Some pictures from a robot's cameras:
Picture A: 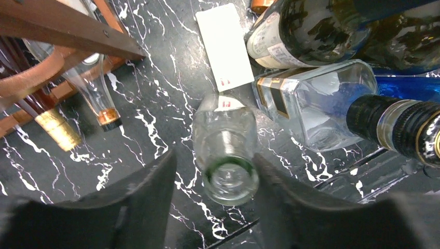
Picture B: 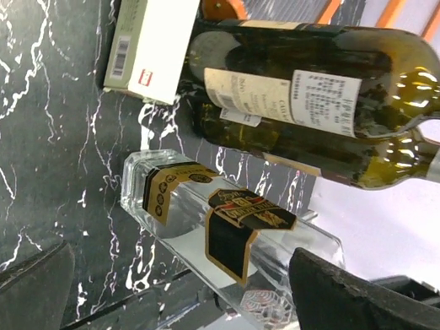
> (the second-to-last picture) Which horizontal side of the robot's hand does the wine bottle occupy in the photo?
right
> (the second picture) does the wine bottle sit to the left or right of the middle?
right
